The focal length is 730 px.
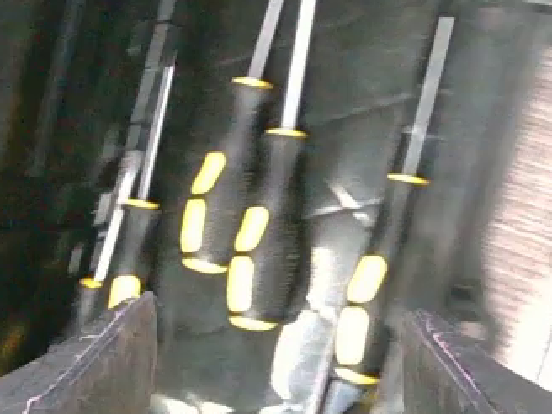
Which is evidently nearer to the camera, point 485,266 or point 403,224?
point 485,266

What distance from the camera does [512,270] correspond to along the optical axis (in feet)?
0.944

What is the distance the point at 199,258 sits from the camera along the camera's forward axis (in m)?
0.315

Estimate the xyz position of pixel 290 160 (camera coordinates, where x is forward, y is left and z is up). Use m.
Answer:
(0.313, -0.006, 0.019)

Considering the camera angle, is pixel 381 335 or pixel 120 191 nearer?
pixel 381 335

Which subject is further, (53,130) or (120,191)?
(120,191)

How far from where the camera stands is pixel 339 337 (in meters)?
0.294

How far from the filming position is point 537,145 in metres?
0.286

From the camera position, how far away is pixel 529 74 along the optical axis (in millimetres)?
188

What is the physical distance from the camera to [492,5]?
0.634ft

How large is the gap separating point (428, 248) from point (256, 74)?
6.21 inches

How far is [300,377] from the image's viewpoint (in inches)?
12.49

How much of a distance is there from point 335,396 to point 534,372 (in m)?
0.083

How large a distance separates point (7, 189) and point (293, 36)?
0.137 m

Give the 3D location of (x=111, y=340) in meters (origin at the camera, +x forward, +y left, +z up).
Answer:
(0.119, 0.027, -0.022)

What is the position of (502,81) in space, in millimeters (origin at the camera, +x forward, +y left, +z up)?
(188, -59, 32)

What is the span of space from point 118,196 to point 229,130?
0.069 meters

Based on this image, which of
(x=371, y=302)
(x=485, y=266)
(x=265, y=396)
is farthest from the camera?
(x=265, y=396)

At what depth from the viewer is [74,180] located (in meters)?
0.336

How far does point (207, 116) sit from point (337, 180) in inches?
2.73

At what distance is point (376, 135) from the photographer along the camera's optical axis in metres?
0.306

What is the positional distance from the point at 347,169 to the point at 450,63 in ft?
0.197

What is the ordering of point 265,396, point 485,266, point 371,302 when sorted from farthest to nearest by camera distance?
point 265,396 → point 371,302 → point 485,266
